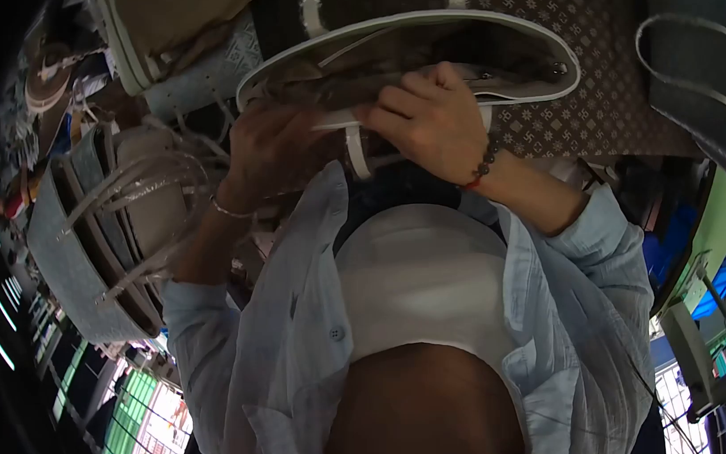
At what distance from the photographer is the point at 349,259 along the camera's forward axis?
1.089ft

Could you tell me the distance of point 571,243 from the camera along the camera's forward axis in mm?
216

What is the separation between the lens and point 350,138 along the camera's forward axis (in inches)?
10.50

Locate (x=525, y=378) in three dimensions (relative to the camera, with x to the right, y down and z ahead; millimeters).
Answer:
(95, 92, 124)

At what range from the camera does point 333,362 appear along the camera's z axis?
0.547 ft

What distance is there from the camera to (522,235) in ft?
0.599

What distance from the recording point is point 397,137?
21.5cm

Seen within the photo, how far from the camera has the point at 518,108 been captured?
1.401 ft

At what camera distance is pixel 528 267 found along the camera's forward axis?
0.168 metres

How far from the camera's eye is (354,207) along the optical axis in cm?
42.9

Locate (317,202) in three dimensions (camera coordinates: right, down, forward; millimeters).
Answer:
(-66, -35, 390)

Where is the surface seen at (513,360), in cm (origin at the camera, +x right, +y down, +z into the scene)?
(8.8, 8.0, 13.1)

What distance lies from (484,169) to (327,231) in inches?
6.64

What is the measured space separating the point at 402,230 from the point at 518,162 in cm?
14.7

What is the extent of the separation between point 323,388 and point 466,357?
0.305 ft
